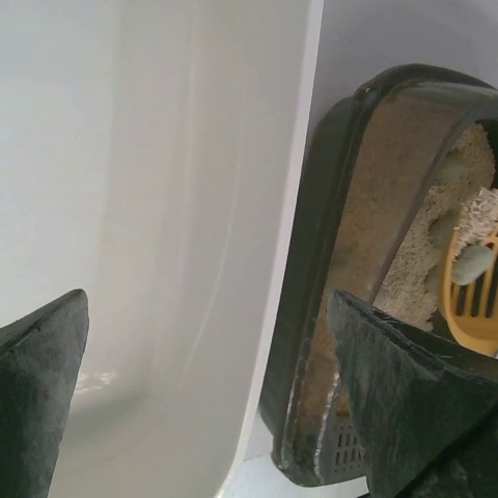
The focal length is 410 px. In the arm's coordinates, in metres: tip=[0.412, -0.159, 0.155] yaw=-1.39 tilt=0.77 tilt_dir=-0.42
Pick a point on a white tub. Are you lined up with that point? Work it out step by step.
White tub: pixel (107, 147)
Where the gripper would land, going straight down: (109, 230)
Error right in the image ~ 0.001 m
Error up in the image ~ 0.053 m
Image right, in the arm's axes = (cos(yaw), sin(yaw)) = (cos(-1.39), sin(-1.39)) = (0.180, -0.984)
Image up, in the arm's axes = (-sin(yaw), cos(yaw)) = (0.984, 0.180)
Move = error right * image right + error up * image up = 0.001 * (0.180, -0.984) + 0.053 * (0.984, 0.180) = (0.052, 0.009) m
New position = tip + move = (0.412, -0.159) + (0.052, 0.009) = (0.464, -0.150) m
Length of the move = sqrt(0.052**2 + 0.009**2) = 0.053 m
Lined up (within 0.02 m)? 0.053 >= 0.02, so no
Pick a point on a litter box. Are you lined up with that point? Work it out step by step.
Litter box: pixel (439, 101)
Where the gripper would land, going straight down: (109, 230)
Error right in the image ~ 0.189 m
Error up in the image ~ 0.080 m
Image right, in the arm's axes = (cos(yaw), sin(yaw)) = (cos(-1.39), sin(-1.39)) = (0.180, -0.984)
Image up, in the arm's axes = (-sin(yaw), cos(yaw)) = (0.984, 0.180)
Move = error right * image right + error up * image up = 0.189 * (0.180, -0.984) + 0.080 * (0.984, 0.180) = (0.113, -0.172) m
New position = tip + move = (0.412, -0.159) + (0.113, -0.172) = (0.525, -0.331) m
Length of the move = sqrt(0.113**2 + (-0.172)**2) = 0.206 m
Lined up (within 0.02 m)? 0.206 >= 0.02, so no
